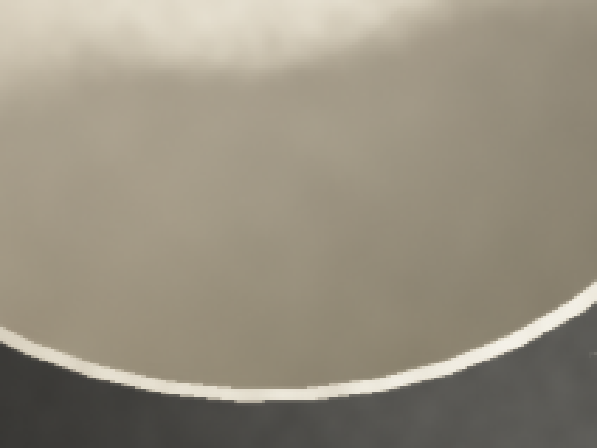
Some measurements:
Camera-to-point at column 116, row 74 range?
approx. 21.4 cm
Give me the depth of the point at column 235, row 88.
approx. 21.6 cm
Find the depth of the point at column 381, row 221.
approx. 21.9 cm
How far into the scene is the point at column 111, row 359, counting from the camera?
approx. 21.0 cm
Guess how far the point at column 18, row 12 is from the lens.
approx. 20.3 cm
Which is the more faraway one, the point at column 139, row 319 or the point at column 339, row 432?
the point at column 339, row 432
